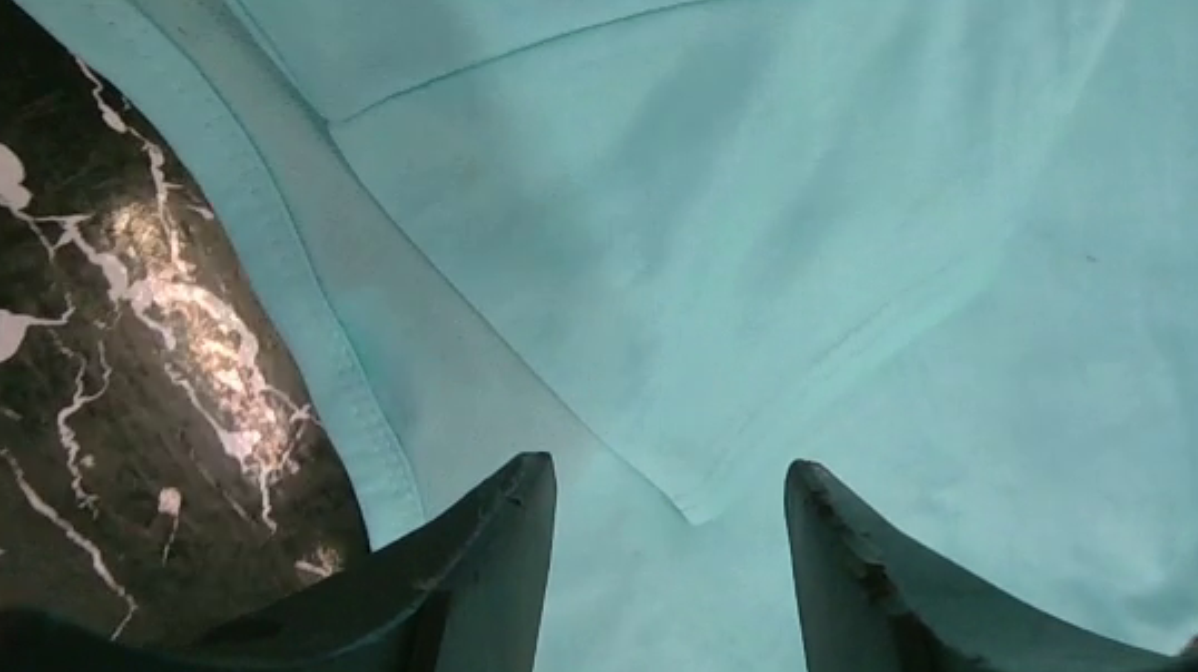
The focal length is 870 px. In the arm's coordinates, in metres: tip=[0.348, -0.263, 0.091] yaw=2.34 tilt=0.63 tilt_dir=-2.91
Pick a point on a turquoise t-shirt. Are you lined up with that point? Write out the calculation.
Turquoise t-shirt: at (940, 163)
Going straight down, the gripper lands at: (569, 357)
Gap right in the image ≈ 0.101 m
Gap up in the image ≈ 0.044 m
Image right, in the arm's axes = (cos(yaw), sin(yaw)) = (cos(2.34), sin(2.34)) = (-0.696, 0.718)
Image up, in the arm's axes = (-sin(yaw), cos(yaw)) = (-0.718, -0.696)
Move = gap right × image right + gap up × image up = 0.101 × (-0.696, 0.718) + 0.044 × (-0.718, -0.696) = (-0.102, 0.042) m
Target = tip + move = (0.348, -0.263) + (-0.102, 0.042) = (0.246, -0.221) m
Length of the move = √((-0.102)² + 0.042²) = 0.110 m
Lined up (within 0.02 m)? 0.110 ≥ 0.02, so no
